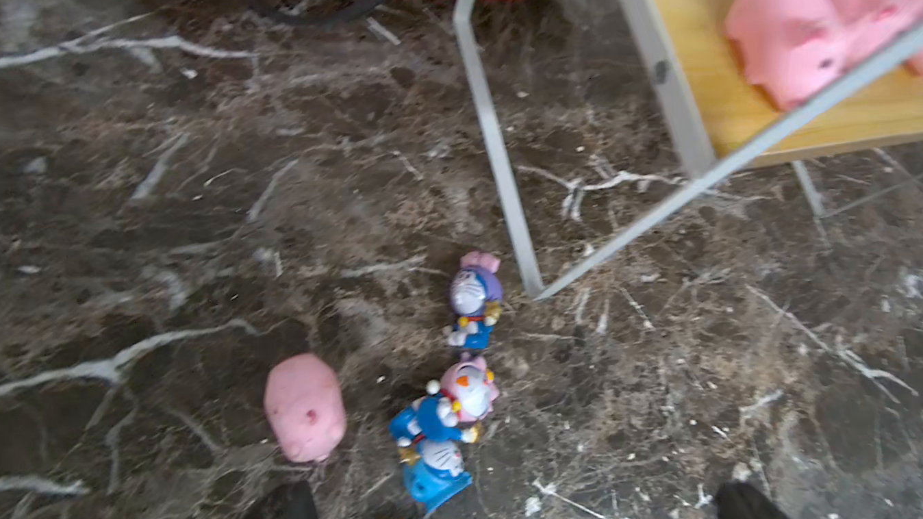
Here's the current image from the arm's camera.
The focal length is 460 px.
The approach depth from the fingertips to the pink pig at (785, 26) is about 101 mm.
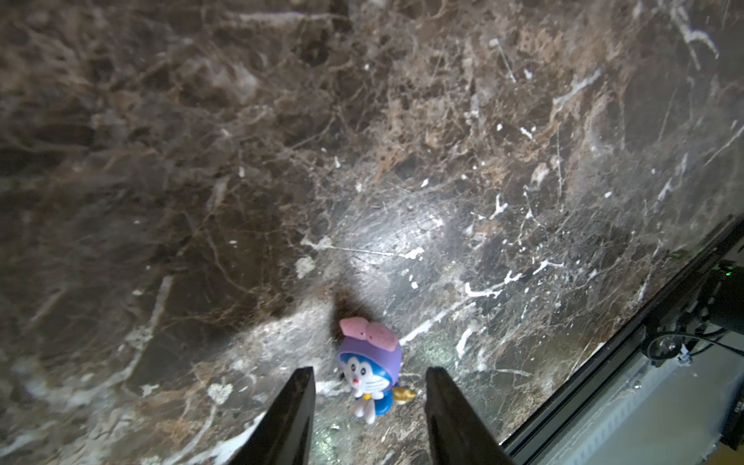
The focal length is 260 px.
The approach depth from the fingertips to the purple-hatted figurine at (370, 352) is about 17 mm.
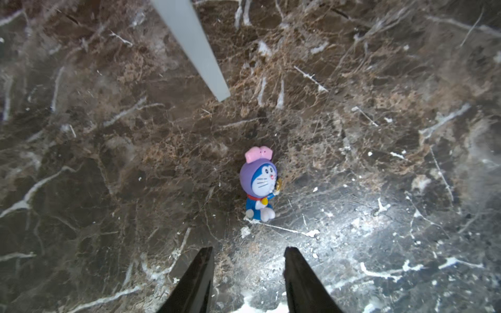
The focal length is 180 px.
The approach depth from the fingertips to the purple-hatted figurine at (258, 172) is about 42 mm.
